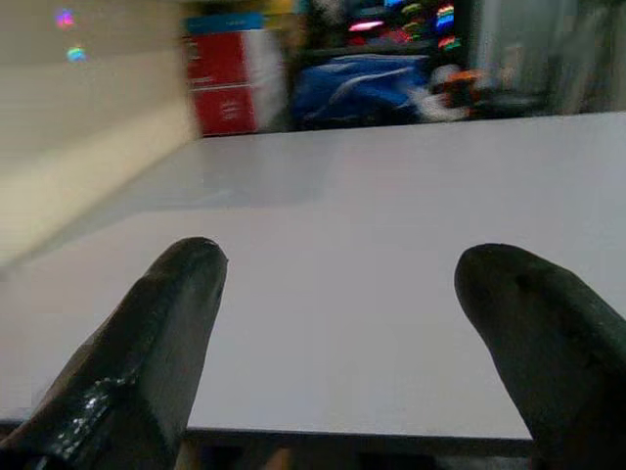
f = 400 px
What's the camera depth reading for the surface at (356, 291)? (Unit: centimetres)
Approx. 33.3 cm
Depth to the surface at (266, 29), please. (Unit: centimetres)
Approx. 98.7 cm
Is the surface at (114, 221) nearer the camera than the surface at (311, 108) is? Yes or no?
Yes
